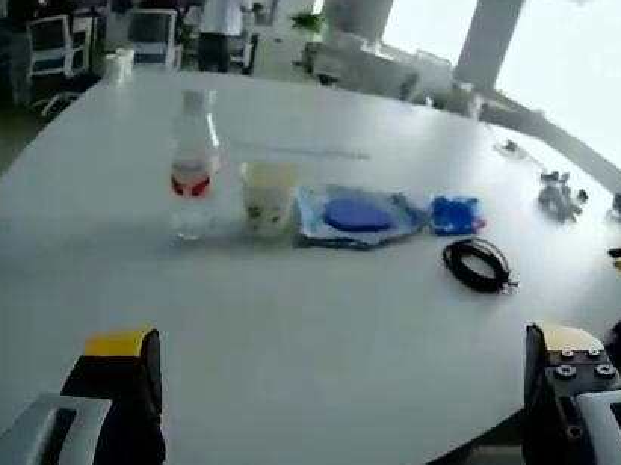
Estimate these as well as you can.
> Is the paper cup located at (263, 207) small enough across to fit a 20 millimeters opening? Answer yes or no.
No
> Give the true size of the paper cup located at (263, 207) along its longest axis.
I'd guess 96 millimeters.
> Could you figure out which of the bottle located at (197, 141) and the paper cup located at (263, 207) is farther away?
The paper cup is more distant.
